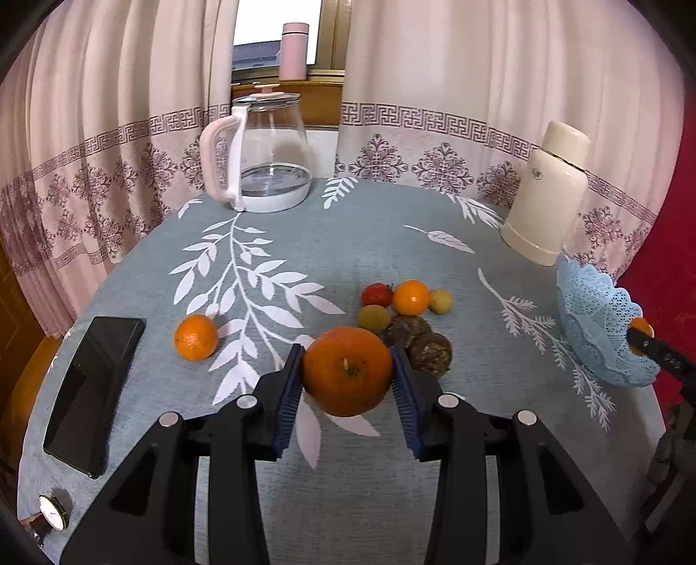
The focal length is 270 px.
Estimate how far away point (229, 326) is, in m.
0.23
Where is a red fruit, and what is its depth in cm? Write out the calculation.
Location: (378, 293)
Edge pixels: (361, 293), (391, 295)
Apparent size = sqrt((391 - 361)**2 + (295 - 293)**2) = 30 px
Physical size ~ 2.9 cm
Distance from the camera = focal length * physical size / apparent size = 270 * 2.9 / 30 = 26.1 cm
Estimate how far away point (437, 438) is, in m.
0.07
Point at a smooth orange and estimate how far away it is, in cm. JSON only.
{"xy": [346, 367], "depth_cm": 9.6}
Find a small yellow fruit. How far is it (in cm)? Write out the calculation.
Location: (373, 316)
Edge pixels: (359, 311), (388, 324)
Apparent size = sqrt((388 - 359)**2 + (324 - 311)**2) = 32 px
Physical size ~ 2.8 cm
Distance from the camera = focal length * physical size / apparent size = 270 * 2.8 / 32 = 23.6 cm
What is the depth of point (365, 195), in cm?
46.7
